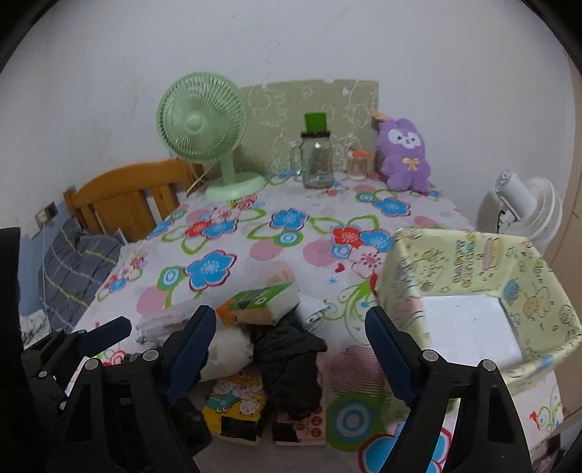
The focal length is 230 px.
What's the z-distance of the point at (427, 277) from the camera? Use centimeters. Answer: 20.8 cm
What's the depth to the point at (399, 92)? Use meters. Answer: 0.497 m
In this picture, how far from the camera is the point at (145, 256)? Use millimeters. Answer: 374 mm
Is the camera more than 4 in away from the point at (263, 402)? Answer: Yes
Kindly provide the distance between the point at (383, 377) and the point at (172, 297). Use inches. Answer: 11.2 in
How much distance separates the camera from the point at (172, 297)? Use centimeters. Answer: 28.4 cm
